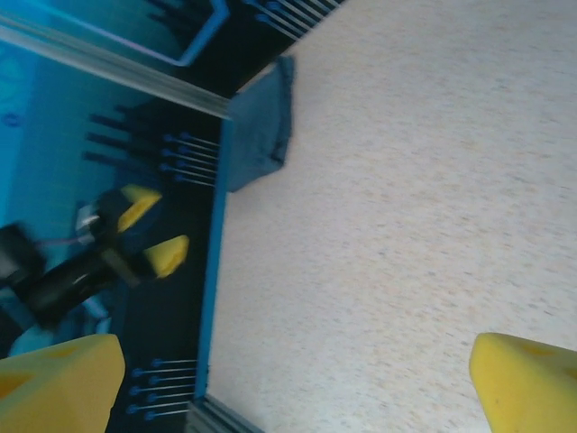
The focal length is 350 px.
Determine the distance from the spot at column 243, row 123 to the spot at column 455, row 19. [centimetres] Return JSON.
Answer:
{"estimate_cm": 45.4}
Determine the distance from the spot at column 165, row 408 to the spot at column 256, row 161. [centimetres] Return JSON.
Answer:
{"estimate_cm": 58.0}
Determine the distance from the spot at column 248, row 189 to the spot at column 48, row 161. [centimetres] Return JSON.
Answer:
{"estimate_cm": 40.6}
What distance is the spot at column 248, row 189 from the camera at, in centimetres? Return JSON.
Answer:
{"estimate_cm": 74.3}
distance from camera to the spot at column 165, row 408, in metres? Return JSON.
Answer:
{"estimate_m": 0.779}
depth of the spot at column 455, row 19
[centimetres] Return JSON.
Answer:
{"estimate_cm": 40.1}
